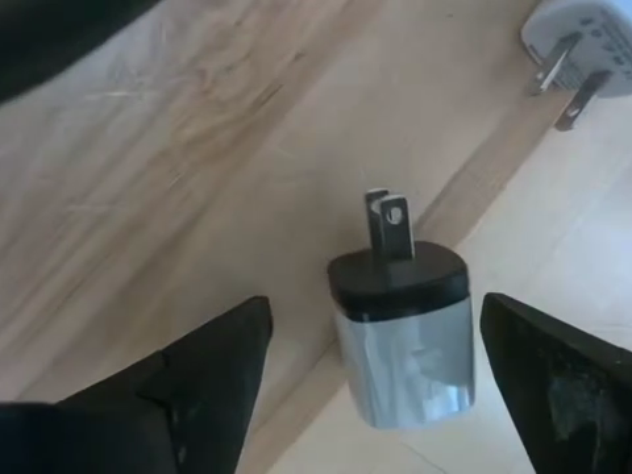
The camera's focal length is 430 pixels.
I need to center on the white-and-green charger at (615, 38). Shift left or right?
right
From the camera's perspective on the wrist, up or down to point at the white-and-green charger at (615, 38)?
up
If the end effector travels 2 centimetres straight along where it's pointed, does it stop short of the white-and-green charger at (615, 38)? Write 1 for yes and 0 for no.
0
Quick sanity check: is the black-and-grey plug adapter at (400, 323) closer than 4 centimetres to the end effector tips? Write 1 for yes and 0 for no.
1
